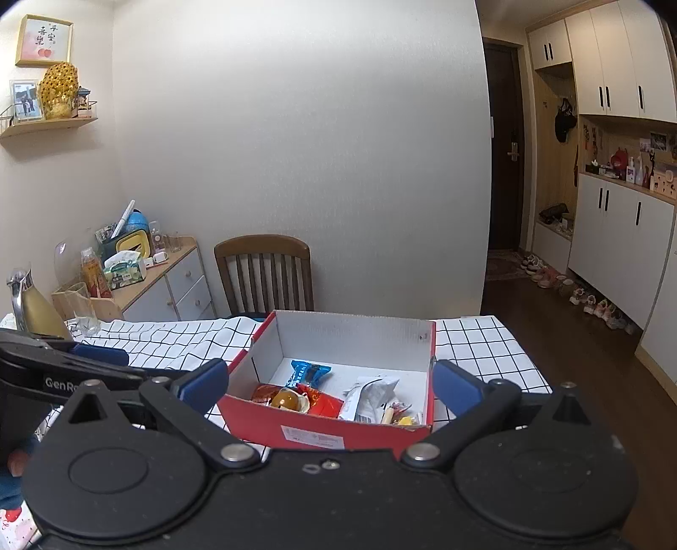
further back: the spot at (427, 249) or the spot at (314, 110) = the spot at (427, 249)
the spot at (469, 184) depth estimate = 45.2 inches
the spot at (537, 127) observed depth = 83.2 inches
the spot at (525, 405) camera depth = 2.9 inches
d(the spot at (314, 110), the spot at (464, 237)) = 31.6 inches
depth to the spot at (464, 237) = 49.2 inches
